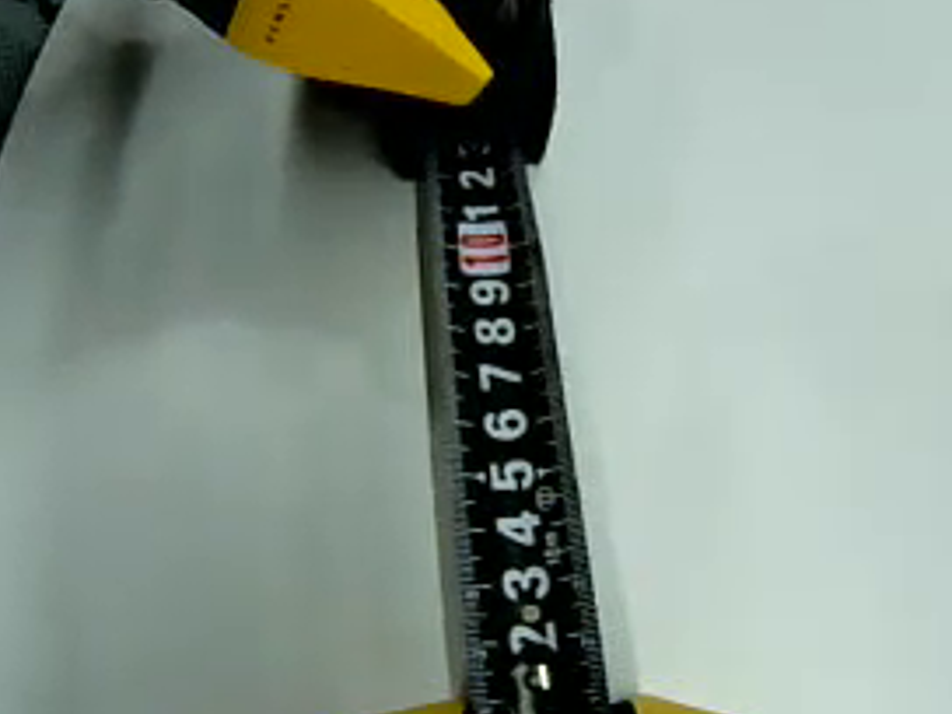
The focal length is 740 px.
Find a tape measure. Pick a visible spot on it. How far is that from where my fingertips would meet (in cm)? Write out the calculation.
Where the fingertips would meet: at (568, 671), depth ≈ 12.5 cm
Tape measure: at (533, 684), depth ≈ 10.7 cm
Ahead = object depth - fingertip depth = 10.7 - 12.5 = -1.8 cm
Right of the fingertips ≈ -0.6 cm
Down from the fingertips ≈ -0.7 cm
Distance = √(ahead² + right² + down²) = √((-1.8)² + (-0.6)² + (-0.7)²) = 2.0 cm
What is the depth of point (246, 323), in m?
0.16
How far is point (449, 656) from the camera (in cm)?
12.5
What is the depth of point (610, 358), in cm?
15.6
